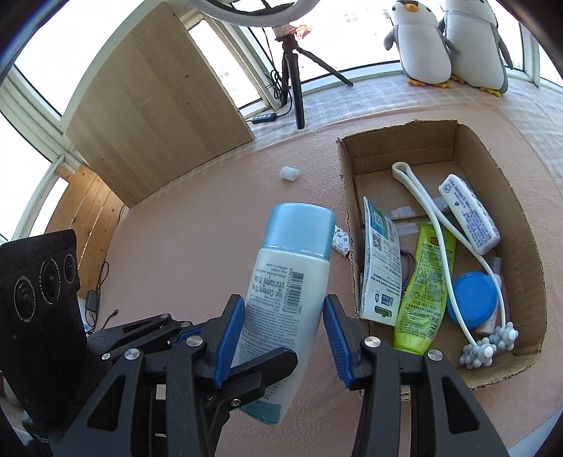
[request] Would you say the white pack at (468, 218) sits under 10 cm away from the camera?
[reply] no
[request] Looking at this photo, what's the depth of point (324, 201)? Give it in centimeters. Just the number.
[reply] 26.9
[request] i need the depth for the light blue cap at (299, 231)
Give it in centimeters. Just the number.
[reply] 11.4
